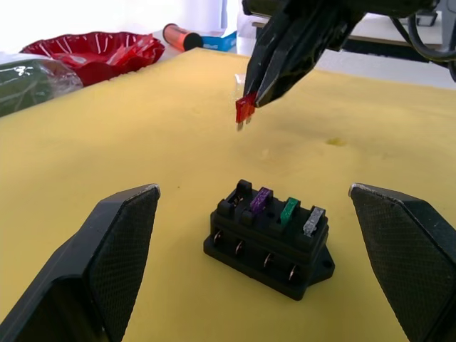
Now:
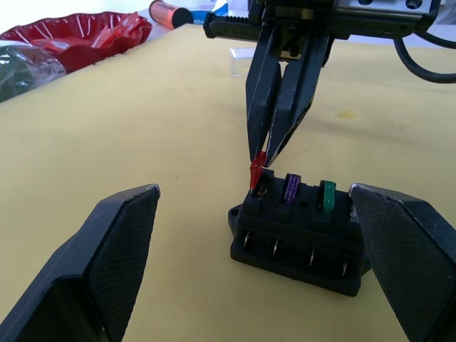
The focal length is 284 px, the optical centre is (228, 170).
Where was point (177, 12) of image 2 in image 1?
[189, 36]
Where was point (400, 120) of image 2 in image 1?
[383, 150]
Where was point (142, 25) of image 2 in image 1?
[155, 46]
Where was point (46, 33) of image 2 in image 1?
[66, 48]
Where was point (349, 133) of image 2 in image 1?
[336, 159]
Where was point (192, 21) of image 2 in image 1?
[202, 45]
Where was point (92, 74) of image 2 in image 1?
[106, 89]
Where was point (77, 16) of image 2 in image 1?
[96, 34]
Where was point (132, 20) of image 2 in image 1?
[146, 41]
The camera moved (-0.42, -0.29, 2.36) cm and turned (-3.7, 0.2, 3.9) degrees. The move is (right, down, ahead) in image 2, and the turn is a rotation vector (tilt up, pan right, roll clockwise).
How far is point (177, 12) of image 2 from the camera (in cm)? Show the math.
Match in image 1: (189, 36)
Lens distortion: small
Without the rotation = (189, 36) rotated by (3.7, -0.2, -3.9) degrees = (177, 16)
Disparity in y = 16 - 12 = 4 px, too small to triangulate
Depth: about 58.3 cm
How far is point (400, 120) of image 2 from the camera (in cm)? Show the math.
Match in image 1: (383, 150)
Lens distortion: small
Without the rotation = (383, 150) rotated by (3.7, -0.2, -3.9) degrees = (381, 121)
Disparity in x = 381 - 400 = -19 px
Pixels from centre = 381 - 228 = 153 px
Depth = (focal length * move right - pixels from centre * move ahead) / disparity = (284 * (-0.42) - 153 * 2.36) / (-19) = (-119.28 - 361.08) / (-19) = -480.36 / (-19) = 25.3 cm
